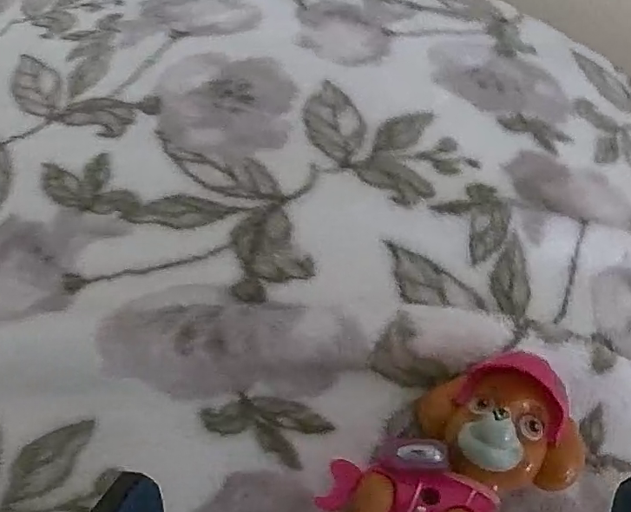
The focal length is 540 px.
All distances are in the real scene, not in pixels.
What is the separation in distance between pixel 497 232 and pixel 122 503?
16.2cm

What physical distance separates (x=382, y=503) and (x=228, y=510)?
4.5 cm

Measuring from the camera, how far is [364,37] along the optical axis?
26.3cm

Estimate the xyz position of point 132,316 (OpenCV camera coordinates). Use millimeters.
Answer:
(-54, 16, 150)

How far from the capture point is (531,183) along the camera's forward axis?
21.7 cm

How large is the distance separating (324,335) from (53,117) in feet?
0.525

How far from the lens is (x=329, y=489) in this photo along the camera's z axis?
0.142m

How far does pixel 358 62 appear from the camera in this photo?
0.249m

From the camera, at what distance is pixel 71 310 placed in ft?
0.542

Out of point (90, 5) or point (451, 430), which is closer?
point (451, 430)

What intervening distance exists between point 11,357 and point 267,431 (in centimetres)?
8.4

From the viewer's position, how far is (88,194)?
0.192 m

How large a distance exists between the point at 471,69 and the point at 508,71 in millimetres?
23

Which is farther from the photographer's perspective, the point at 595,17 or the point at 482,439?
the point at 595,17

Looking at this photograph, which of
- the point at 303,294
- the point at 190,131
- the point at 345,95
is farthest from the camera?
the point at 345,95

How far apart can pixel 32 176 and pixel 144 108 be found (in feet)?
0.185

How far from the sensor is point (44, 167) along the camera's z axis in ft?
0.649

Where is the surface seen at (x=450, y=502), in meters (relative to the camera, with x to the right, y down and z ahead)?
(0.033, 0.062, 0.120)

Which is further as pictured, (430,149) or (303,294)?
(430,149)

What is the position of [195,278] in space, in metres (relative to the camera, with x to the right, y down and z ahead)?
(-0.040, 0.007, 0.176)

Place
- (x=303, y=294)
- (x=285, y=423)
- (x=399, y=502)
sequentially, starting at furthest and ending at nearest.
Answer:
(x=303, y=294), (x=285, y=423), (x=399, y=502)

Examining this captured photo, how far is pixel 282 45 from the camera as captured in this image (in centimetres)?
25.2

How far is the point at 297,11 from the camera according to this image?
27.1cm
